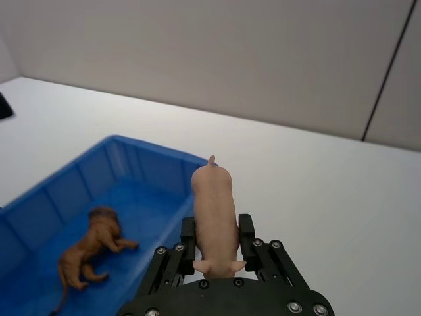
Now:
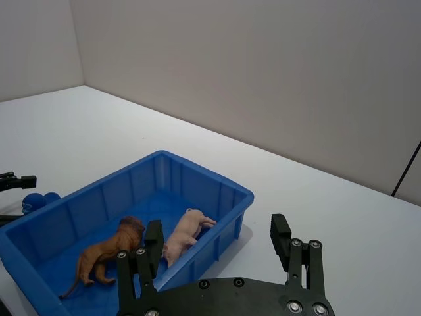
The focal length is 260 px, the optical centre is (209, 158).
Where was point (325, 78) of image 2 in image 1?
[278, 26]
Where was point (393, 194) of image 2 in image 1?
[363, 138]
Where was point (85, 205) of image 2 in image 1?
[30, 213]
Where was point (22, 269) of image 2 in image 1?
out of view
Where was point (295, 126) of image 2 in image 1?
[256, 85]
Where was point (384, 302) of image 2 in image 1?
[365, 249]
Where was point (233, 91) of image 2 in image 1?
[184, 57]
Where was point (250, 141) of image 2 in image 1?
[212, 108]
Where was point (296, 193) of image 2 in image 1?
[266, 155]
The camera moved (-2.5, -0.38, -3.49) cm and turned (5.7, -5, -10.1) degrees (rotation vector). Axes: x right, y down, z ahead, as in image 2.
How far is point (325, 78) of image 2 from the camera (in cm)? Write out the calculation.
In image 1: (278, 26)
Lens distortion: small
Without the rotation = (278, 26) rotated by (-5.7, 5, 10.1) degrees = (319, 69)
Parallax in y = 69 - 78 = -9 px, too small to triangulate
Estimated depth: about 46.0 cm
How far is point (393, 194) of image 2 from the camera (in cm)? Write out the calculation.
In image 1: (363, 138)
Lens distortion: small
Without the rotation = (363, 138) rotated by (-5.7, 5, 10.1) degrees = (395, 194)
Parallax in x = 395 - 393 = 2 px, too small to triangulate
Estimated depth: about 46.7 cm
